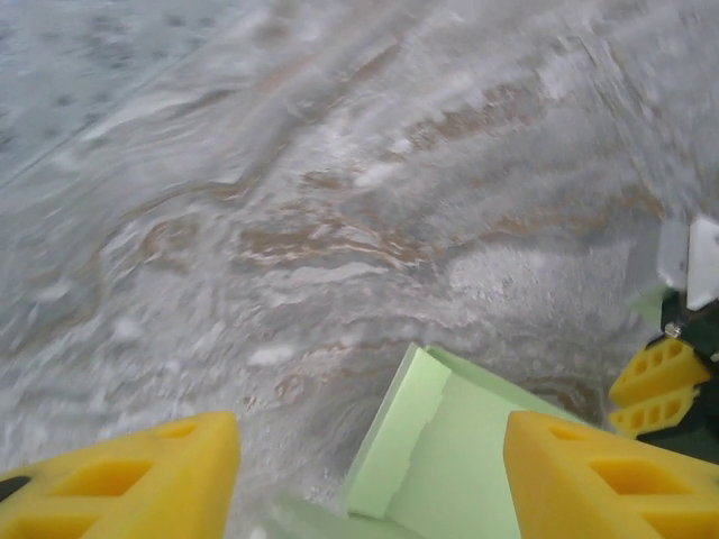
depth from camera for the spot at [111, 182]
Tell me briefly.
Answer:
The spot at [111, 182] is at a depth of 35.7 cm.
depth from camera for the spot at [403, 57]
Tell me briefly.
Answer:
The spot at [403, 57] is at a depth of 37.2 cm.
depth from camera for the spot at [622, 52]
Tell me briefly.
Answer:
The spot at [622, 52] is at a depth of 36.0 cm.
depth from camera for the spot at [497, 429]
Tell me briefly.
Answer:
The spot at [497, 429] is at a depth of 28.5 cm.
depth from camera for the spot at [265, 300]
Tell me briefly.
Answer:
The spot at [265, 300] is at a depth of 32.1 cm.
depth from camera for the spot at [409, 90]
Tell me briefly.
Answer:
The spot at [409, 90] is at a depth of 36.3 cm.
